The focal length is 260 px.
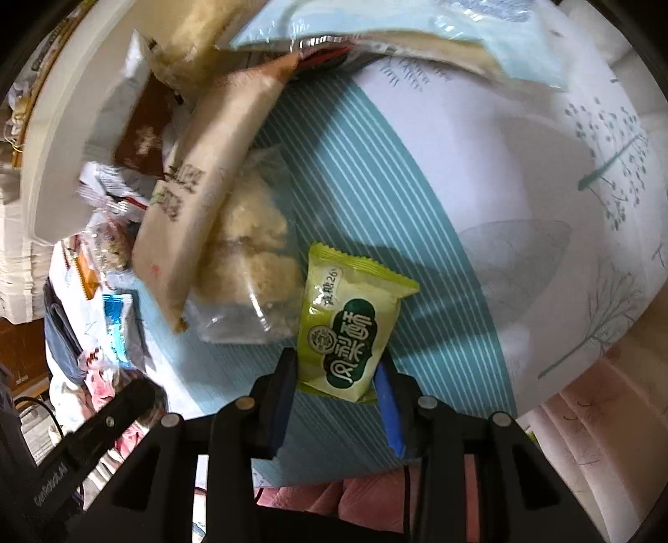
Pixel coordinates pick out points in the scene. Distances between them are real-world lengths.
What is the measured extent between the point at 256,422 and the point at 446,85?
0.606ft

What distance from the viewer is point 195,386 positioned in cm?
19.5

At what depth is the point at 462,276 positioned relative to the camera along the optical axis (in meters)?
0.128

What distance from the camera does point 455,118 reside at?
105 millimetres

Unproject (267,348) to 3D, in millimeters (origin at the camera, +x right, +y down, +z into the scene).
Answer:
(-46, 41, 164)

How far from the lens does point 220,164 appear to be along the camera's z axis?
91 mm

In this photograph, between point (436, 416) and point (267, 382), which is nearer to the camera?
point (436, 416)

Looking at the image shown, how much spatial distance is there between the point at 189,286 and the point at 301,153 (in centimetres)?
9.2

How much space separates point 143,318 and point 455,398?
269 mm

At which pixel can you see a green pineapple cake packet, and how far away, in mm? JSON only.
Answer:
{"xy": [350, 329], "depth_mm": 115}

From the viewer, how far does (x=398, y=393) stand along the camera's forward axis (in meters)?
0.085

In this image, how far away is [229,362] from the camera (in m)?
0.176

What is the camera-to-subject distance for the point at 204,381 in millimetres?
190

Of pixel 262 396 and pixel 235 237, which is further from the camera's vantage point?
pixel 235 237

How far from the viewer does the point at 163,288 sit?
10.7cm

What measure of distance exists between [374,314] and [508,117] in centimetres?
13.8

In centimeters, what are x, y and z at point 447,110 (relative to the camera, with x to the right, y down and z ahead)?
(6.1, -9.6, 10.5)

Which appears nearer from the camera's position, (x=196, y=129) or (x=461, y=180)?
(x=196, y=129)

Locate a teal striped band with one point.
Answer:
(375,208)

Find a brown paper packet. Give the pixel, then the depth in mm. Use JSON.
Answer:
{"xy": [200, 200], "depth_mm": 96}
